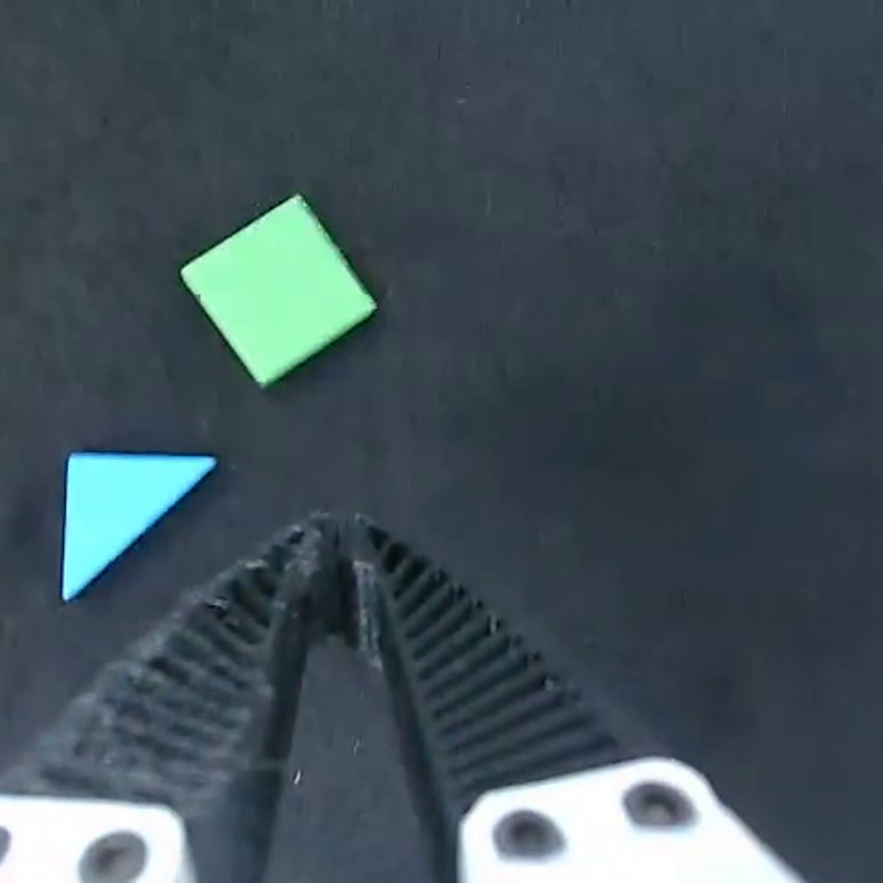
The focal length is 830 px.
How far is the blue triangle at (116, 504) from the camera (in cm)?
20.2
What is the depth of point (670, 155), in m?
0.24
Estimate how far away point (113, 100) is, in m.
0.21
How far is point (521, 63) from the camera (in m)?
0.23
